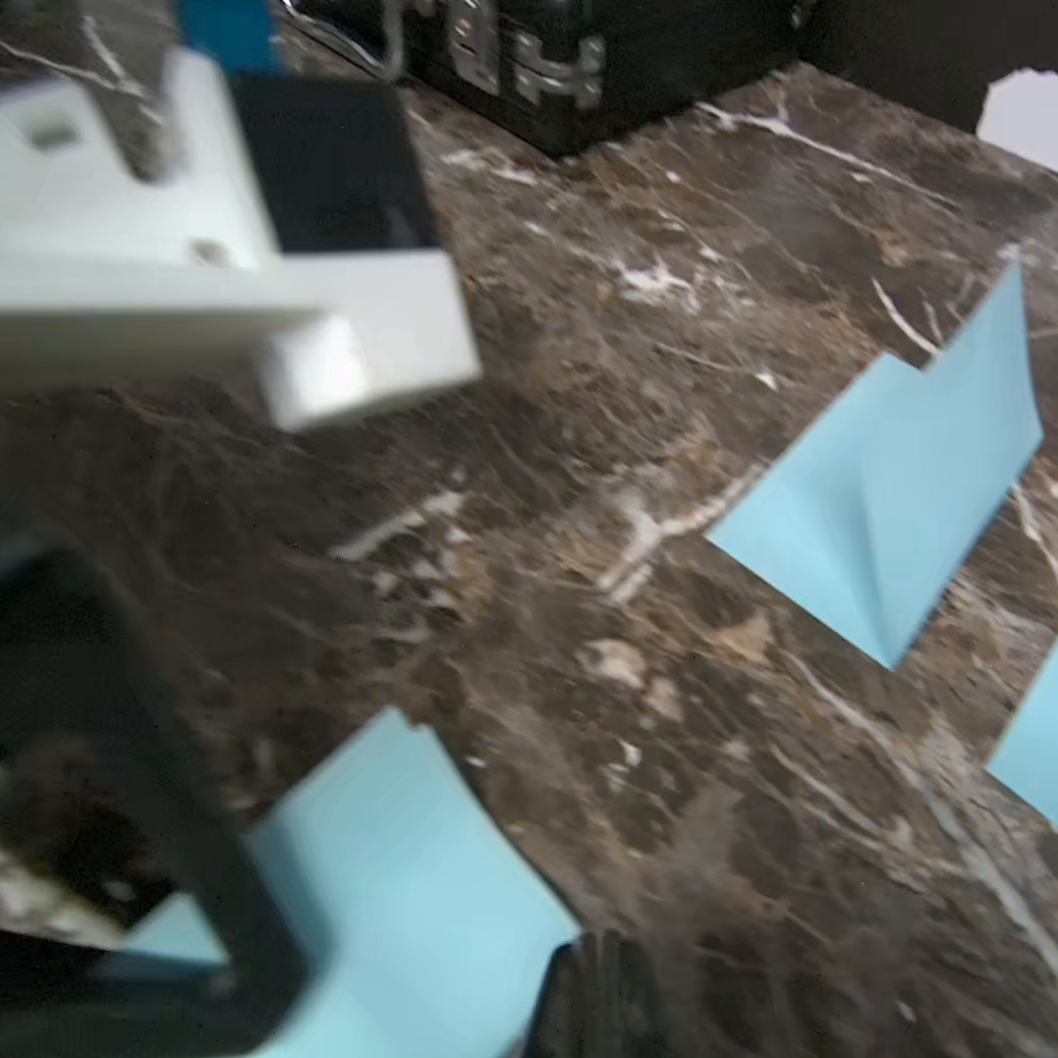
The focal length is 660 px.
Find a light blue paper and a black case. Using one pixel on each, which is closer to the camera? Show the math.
Light blue paper: at (909, 502), depth ≈ 16.3 cm
Black case: at (588, 60), depth ≈ 27.9 cm
Compare the depths: 16.3 < 27.9
Closer: light blue paper
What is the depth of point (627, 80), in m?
0.301
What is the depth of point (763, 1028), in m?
0.127
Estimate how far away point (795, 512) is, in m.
0.199
